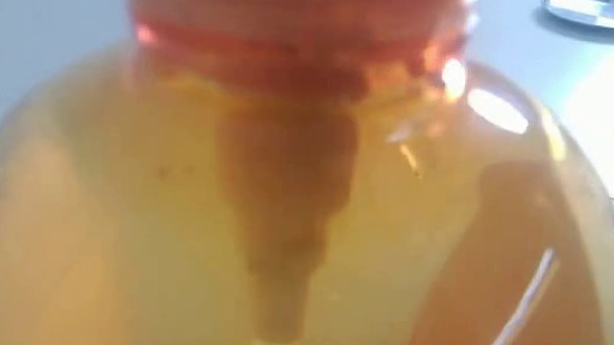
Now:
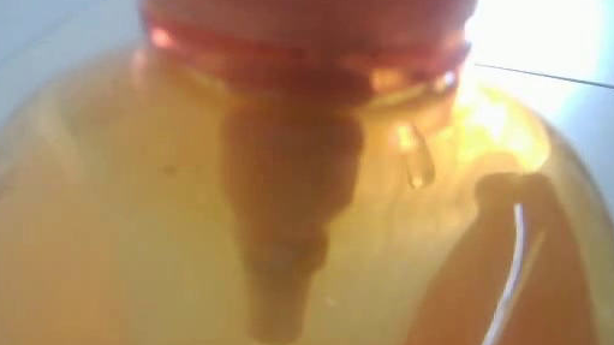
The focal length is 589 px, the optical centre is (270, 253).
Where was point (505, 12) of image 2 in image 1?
out of view
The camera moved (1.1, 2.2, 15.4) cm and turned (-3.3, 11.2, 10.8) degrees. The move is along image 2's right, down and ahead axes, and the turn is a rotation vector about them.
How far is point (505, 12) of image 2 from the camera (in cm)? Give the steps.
Same point in image 1: out of view, so can't triangulate
Estimated depth ≈ 61.8 cm
